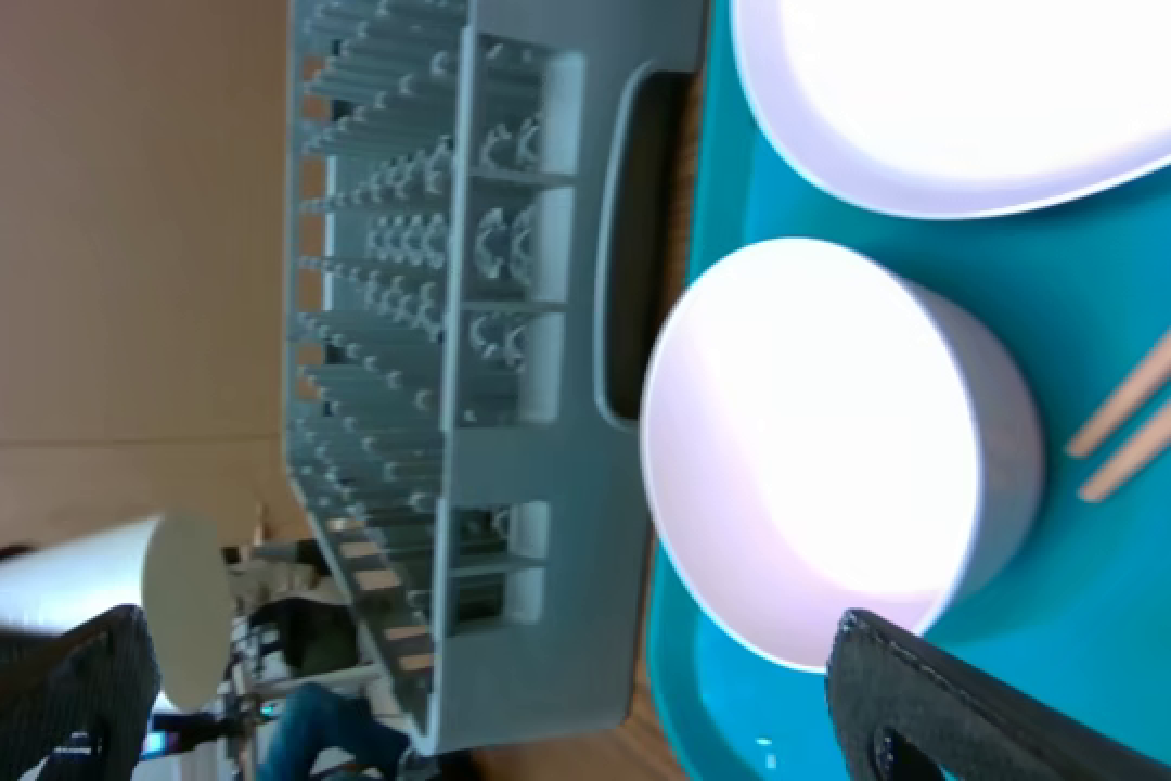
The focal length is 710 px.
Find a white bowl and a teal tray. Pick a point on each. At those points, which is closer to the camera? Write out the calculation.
White bowl: pixel (844, 443), depth ≈ 22.8 cm
Teal tray: pixel (1070, 272), depth ≈ 17.1 cm
Compare the depths: 17.1 < 22.8
Closer to the camera: teal tray
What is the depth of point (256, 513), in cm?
94.8
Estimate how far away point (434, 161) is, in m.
0.524
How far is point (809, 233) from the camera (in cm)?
24.3
